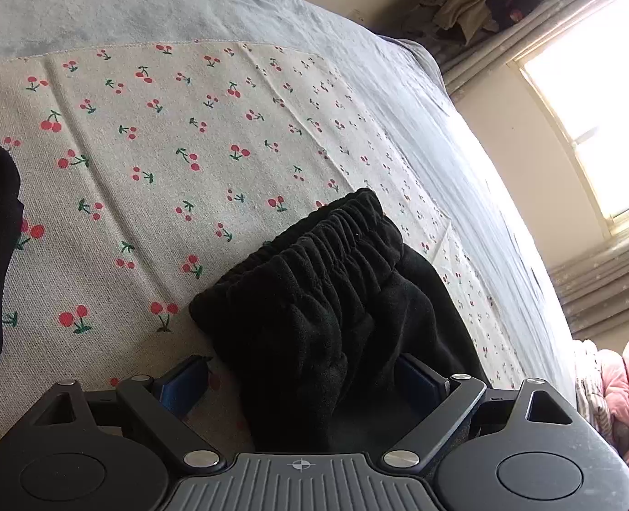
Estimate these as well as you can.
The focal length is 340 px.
> The spot at pixel (322, 250) is how far from the spot at pixel (319, 24)?
[A] 1.061 meters
[B] 0.281 meters
[C] 0.546 meters
C
> How far does the spot at pixel (339, 185) sit from the spot at pixel (519, 38)?
[A] 1.385 meters
[B] 2.149 meters
B
> So which is further, the spot at pixel (339, 185) or the spot at pixel (519, 38)?
[A] the spot at pixel (519, 38)
[B] the spot at pixel (339, 185)
A
